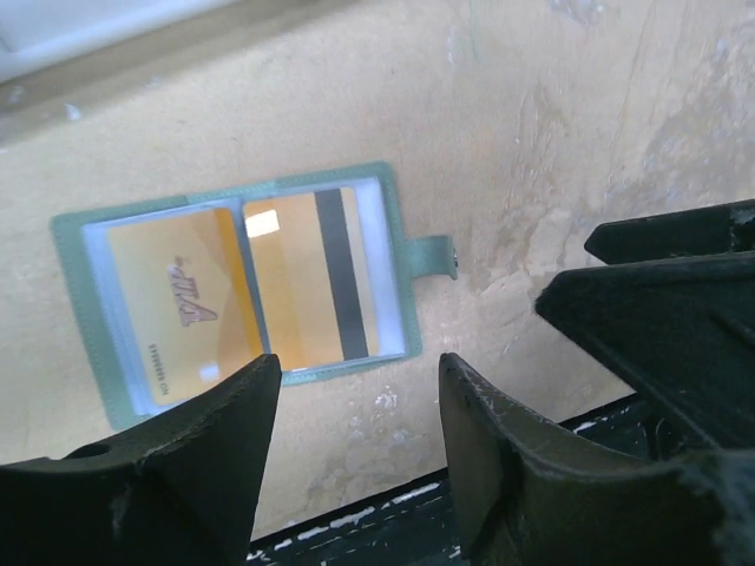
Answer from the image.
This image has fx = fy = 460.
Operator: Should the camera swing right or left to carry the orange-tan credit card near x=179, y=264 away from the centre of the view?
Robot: right
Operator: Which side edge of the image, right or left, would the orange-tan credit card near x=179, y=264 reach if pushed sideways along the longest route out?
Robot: right
